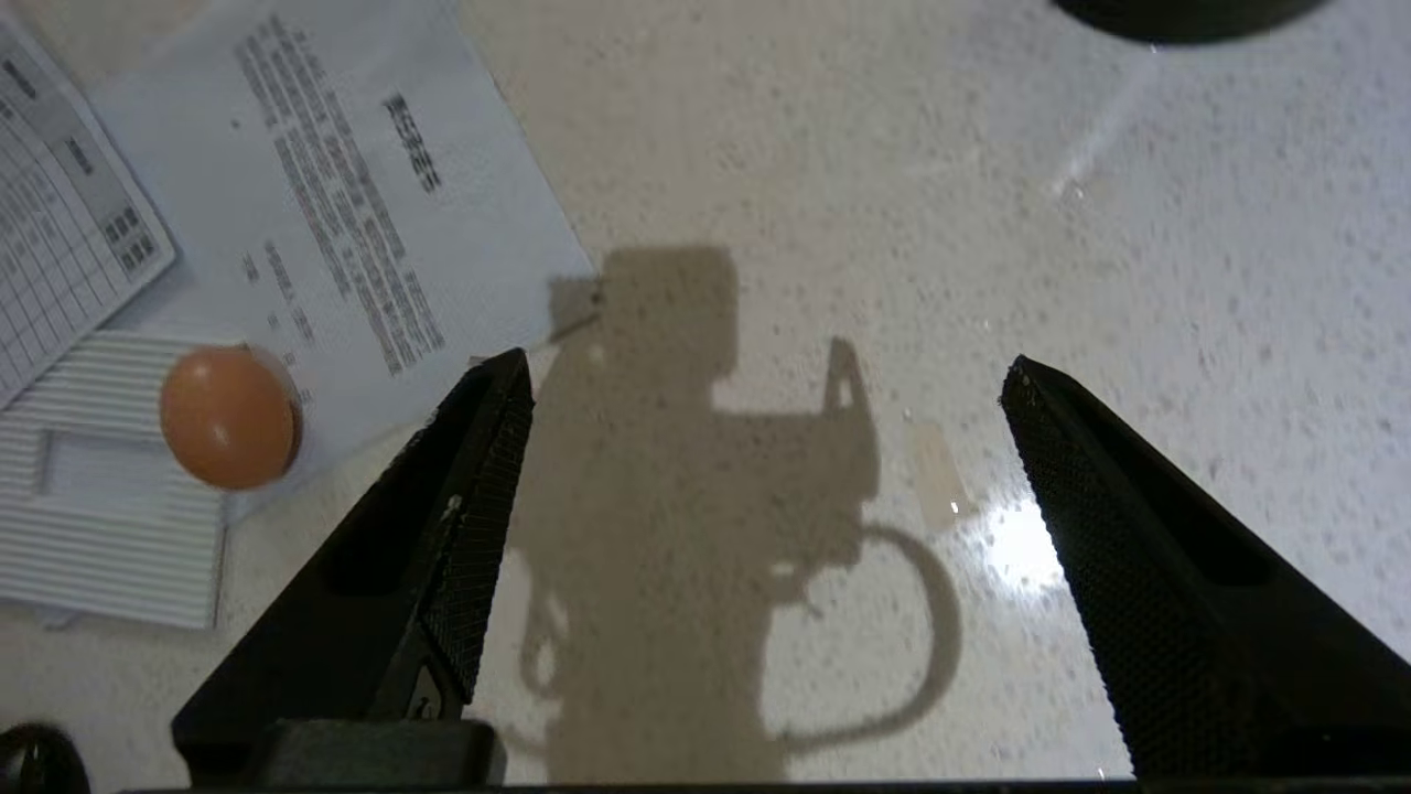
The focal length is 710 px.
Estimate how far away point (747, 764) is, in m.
0.264
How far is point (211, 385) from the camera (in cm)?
27.0
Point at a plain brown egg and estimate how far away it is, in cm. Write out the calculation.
Location: (228, 416)
Opposite edges: (231, 345), (231, 491)
Apparent size = 491 - 345 = 146 px
True size: about 5.8 cm
Distance from the camera = focal length * true size / apparent size = 710 * 5.8 / 146 = 28.2 cm
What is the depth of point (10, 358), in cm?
32.1
